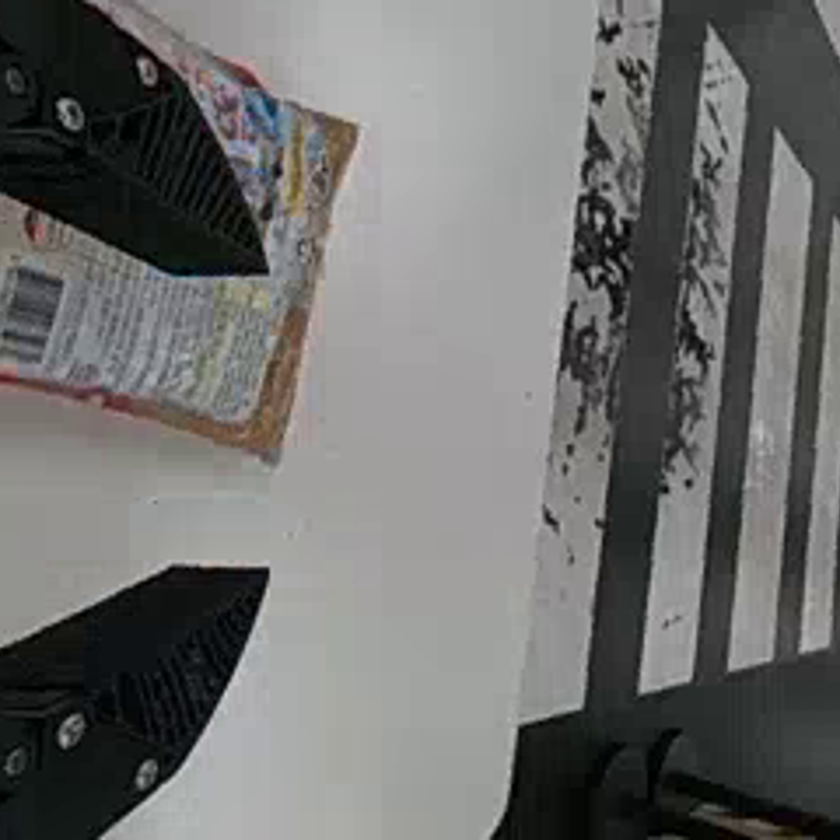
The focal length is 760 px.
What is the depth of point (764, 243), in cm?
311.2
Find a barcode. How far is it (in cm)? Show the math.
Position in the image: (26, 323)
Edges: (16, 358), (39, 273)
Size in the image = sqrt((39 - 16)^2 + (358 - 273)^2) = 88 px
True size ≈ 3.0 cm
Distance from the camera = focal length * true size / size in the image = 760 * 3.0 / 88 = 25.9 cm
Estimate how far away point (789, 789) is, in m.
3.597
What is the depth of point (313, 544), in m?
0.408
